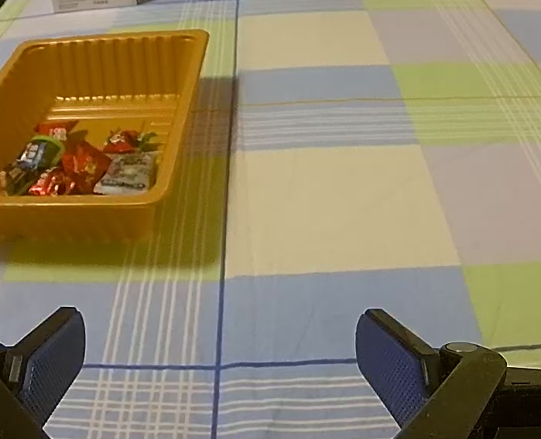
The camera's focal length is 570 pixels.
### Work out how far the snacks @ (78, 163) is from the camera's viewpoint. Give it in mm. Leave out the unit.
446

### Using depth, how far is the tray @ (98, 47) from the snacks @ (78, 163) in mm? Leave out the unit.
191

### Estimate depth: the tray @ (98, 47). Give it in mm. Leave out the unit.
575

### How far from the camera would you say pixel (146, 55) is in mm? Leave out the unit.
580

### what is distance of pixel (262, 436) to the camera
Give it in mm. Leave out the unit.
327

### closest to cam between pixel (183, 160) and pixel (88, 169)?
pixel (88, 169)

